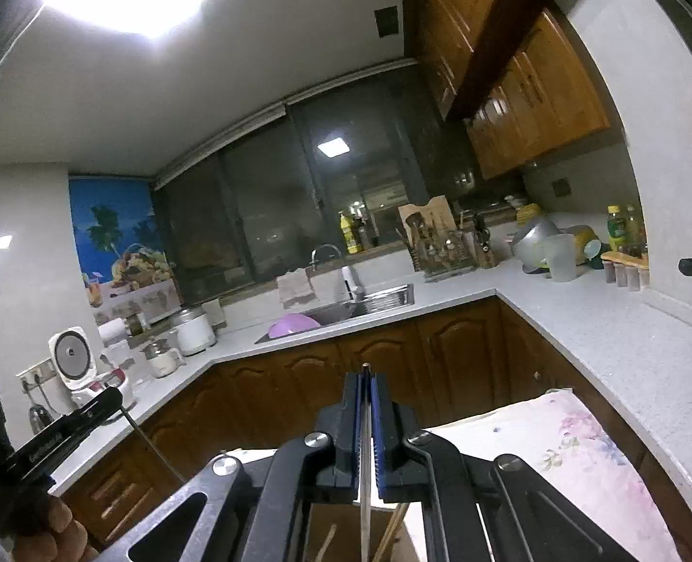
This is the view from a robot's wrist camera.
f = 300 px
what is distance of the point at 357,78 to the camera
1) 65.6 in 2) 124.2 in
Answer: 1
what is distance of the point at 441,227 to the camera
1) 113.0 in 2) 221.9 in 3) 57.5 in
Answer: 3
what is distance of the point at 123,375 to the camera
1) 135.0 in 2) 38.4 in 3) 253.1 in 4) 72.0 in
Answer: 2
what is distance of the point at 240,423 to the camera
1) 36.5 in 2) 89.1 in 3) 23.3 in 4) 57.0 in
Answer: 4
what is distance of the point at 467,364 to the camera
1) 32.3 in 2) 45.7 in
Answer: 2
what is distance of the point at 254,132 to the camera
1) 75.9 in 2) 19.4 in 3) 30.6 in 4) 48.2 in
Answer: 1
